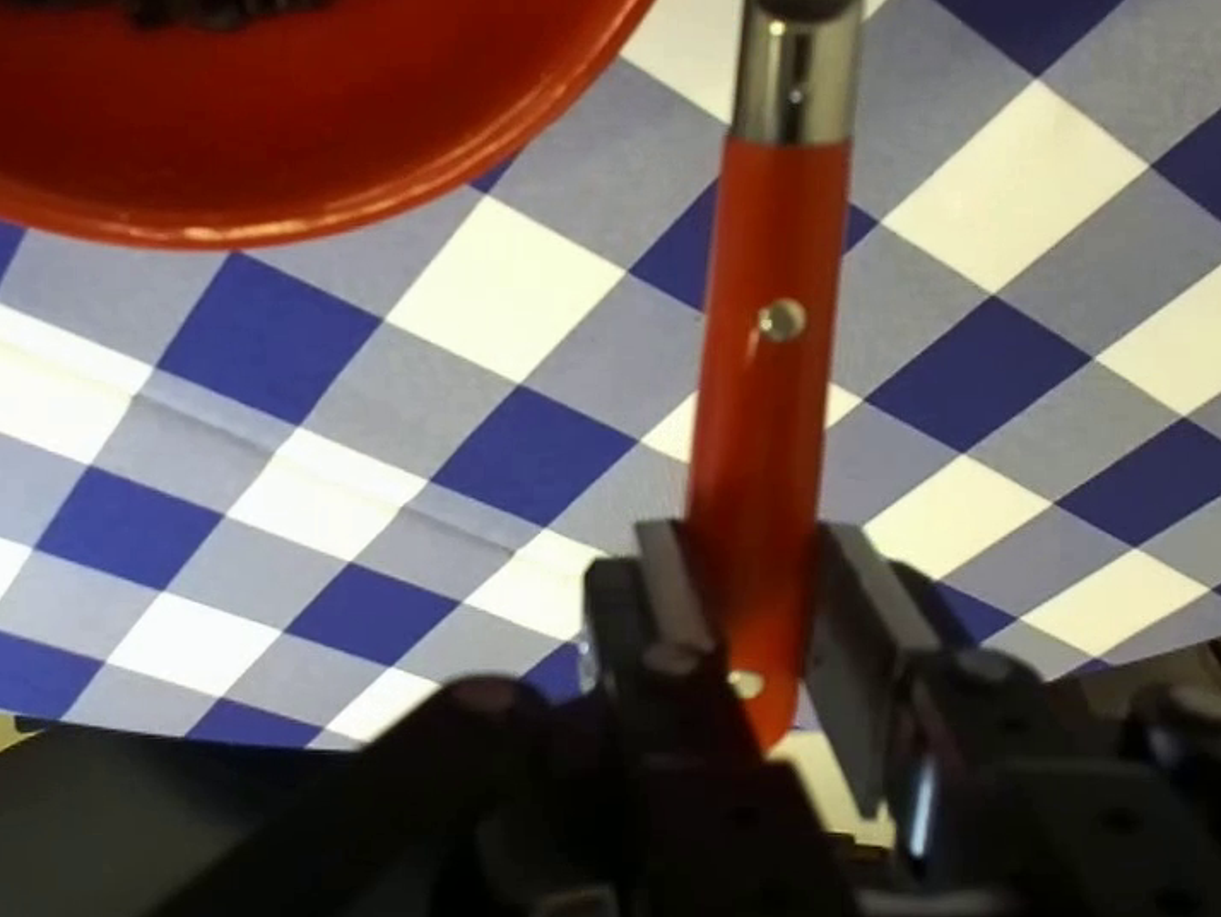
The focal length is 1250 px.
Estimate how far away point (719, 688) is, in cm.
12.4
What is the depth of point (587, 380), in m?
0.32
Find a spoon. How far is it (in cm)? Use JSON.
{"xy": [770, 416], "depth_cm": 15.0}
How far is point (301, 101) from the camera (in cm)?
22.4
